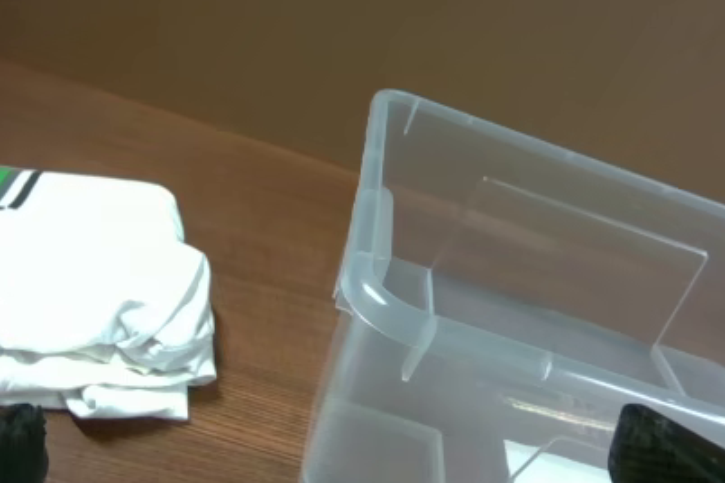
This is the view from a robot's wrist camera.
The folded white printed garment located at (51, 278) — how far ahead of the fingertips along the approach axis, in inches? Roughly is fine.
7 inches.

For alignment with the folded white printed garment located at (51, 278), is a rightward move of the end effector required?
No.

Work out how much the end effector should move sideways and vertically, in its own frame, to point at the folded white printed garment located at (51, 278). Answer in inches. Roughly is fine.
6 inches to the left, 3 inches down.

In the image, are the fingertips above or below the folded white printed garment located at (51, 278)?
Below.

